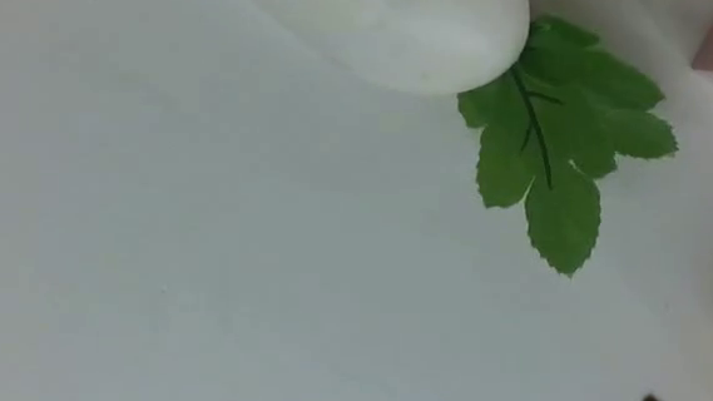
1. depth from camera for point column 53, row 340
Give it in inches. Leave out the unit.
12.2
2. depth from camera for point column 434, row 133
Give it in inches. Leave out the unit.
12.7
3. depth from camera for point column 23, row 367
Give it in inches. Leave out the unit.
12.1
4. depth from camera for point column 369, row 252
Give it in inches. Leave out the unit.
12.7
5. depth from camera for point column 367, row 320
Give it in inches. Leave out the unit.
12.8
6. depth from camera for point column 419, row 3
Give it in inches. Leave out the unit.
10.4
